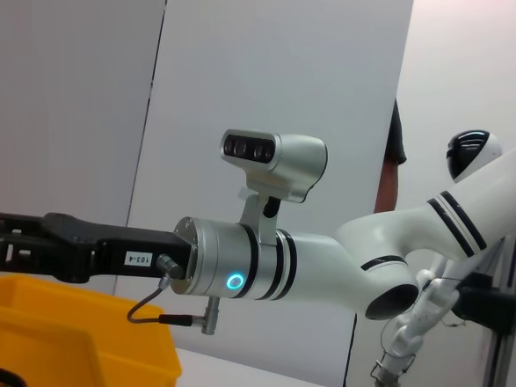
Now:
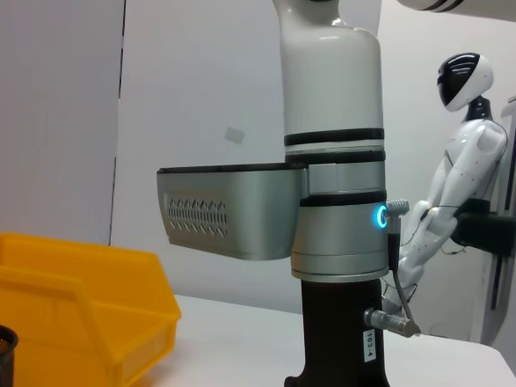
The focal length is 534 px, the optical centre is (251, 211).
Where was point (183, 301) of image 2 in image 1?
[184, 355]
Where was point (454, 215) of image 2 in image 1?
[456, 287]
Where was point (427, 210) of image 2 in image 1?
[430, 280]
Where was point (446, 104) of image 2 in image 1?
[453, 177]
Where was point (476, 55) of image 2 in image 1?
[486, 133]
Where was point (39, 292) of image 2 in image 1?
[49, 339]
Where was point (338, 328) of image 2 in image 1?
moved
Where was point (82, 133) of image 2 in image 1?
[101, 180]
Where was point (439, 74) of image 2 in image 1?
[449, 148]
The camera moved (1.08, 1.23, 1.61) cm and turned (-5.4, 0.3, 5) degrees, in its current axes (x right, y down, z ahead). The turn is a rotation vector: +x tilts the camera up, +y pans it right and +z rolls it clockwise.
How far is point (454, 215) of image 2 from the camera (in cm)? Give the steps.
Match in image 1: (456, 287)
Lens distortion: small
With the camera's turn undone = (456, 287) rotated by (5.4, -0.3, -5) degrees = (455, 218)
Shift in y = 218 - 215 = 3 px, too small to triangulate
Estimated depth ~ 186.7 cm
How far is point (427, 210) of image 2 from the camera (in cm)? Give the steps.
Match in image 1: (430, 280)
Lens distortion: small
With the camera's turn undone = (430, 280) rotated by (5.4, -0.3, -5) degrees = (429, 214)
Shift in y = 214 - 210 = 4 px, too small to triangulate
Estimated depth ~ 193.1 cm
